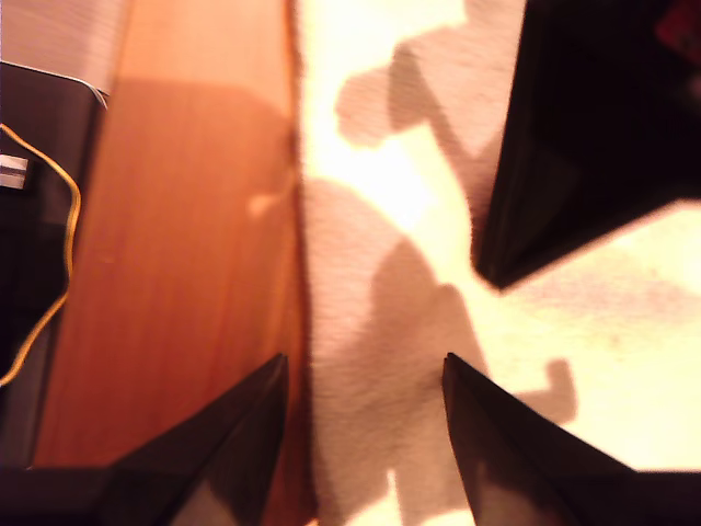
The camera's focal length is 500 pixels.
Find the distance between point (218, 61) and the camera. (Unit: cm)

13.3 centimetres

Report the depth difference of point (669, 246) with respect to point (157, 59). (Unit: cm)

4.9 centimetres

Am I right that point (98, 482) is closer to the camera than point (122, 134), or not? (yes/no)

yes

What depth would a depth sensor at the camera report for point (248, 470)? (Unit: cm)

9.8 centimetres

i need the depth for point (72, 404)
(Unit: cm)

11.8 centimetres

